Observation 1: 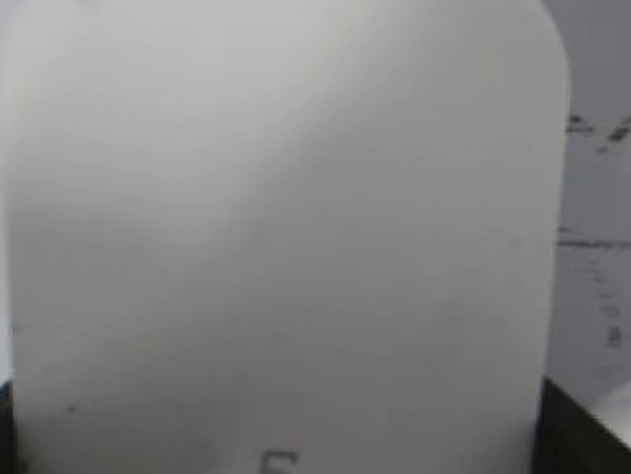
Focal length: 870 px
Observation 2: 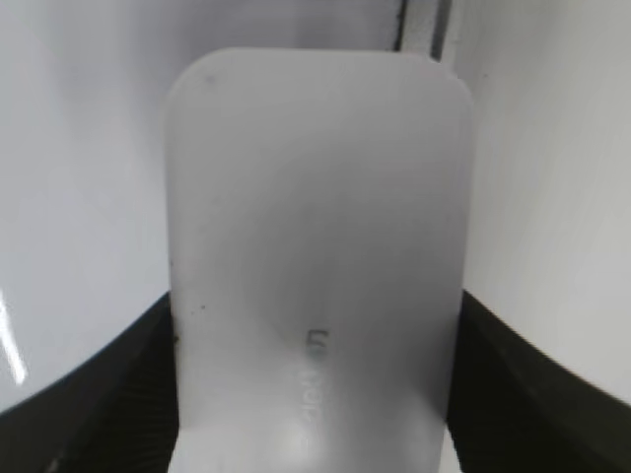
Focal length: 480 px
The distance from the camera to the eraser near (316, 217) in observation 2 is 93 millimeters.
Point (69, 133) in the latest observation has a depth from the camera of 161 millimeters.
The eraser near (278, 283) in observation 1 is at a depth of 95 millimeters.
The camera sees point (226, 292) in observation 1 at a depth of 95 millimeters.
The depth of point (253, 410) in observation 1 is 98 millimeters.
